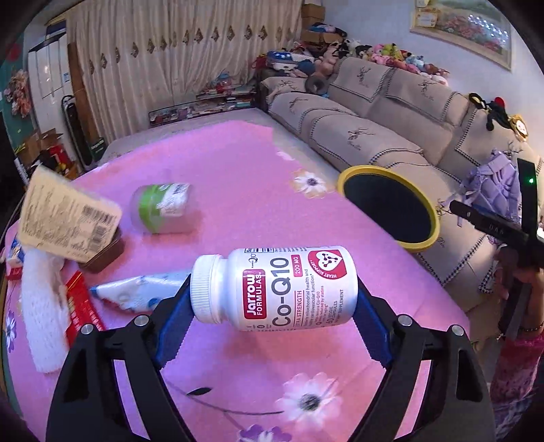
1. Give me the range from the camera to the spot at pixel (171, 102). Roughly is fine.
It's roughly 83 inches from the lens.
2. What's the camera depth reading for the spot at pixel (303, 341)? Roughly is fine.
6 inches or so.
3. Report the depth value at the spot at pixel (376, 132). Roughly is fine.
Roughly 43 inches.
